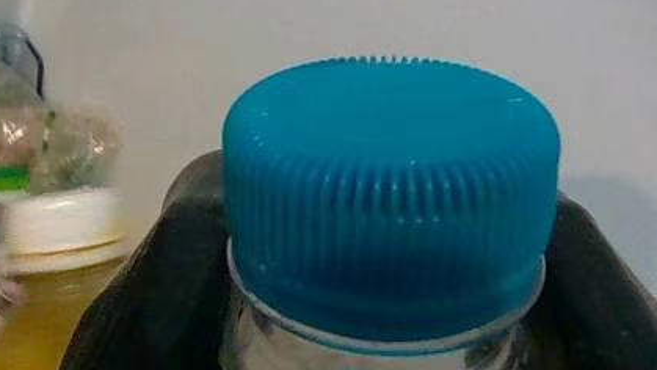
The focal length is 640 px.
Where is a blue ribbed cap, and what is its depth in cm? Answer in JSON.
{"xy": [391, 184], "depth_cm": 5.6}
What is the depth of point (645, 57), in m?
0.150
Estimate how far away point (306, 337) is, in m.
0.062
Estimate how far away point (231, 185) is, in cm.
6.4
